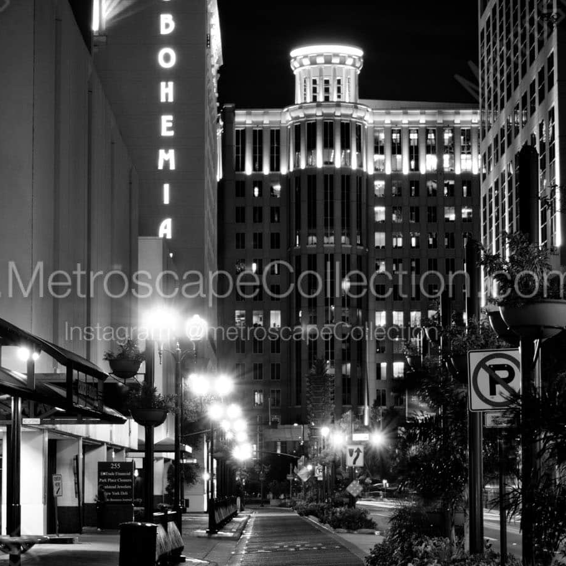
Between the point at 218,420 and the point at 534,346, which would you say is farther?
the point at 218,420

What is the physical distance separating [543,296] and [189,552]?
24.4m

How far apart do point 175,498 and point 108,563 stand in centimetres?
791

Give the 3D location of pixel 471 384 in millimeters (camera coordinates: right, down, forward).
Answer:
(2307, 1241, 15421)

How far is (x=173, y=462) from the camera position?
246 feet

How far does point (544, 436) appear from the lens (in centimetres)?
895

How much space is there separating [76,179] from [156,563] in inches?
1186

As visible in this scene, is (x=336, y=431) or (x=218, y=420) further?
(x=336, y=431)

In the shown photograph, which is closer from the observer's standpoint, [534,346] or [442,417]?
[534,346]

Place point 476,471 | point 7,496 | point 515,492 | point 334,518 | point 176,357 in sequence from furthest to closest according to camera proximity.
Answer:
1. point 334,518
2. point 176,357
3. point 7,496
4. point 476,471
5. point 515,492

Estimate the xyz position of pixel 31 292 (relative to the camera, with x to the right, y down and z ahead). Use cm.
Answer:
(-857, 33, 4255)

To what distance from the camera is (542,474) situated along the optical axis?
31.2 feet

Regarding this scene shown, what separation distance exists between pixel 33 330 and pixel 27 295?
3.94 feet

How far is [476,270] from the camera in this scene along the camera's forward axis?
1937 cm

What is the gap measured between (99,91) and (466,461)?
4175cm

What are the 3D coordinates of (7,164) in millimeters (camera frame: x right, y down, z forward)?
(-9587, -4118, 43478)

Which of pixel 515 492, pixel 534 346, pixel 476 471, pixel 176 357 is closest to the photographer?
pixel 515 492

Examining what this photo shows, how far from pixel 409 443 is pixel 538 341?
7.11 m

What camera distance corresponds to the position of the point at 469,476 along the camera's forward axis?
1734 cm

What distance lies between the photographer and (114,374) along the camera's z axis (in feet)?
88.1

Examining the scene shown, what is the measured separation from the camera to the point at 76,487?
153 ft

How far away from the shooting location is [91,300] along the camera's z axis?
180 feet

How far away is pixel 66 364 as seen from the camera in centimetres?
2090
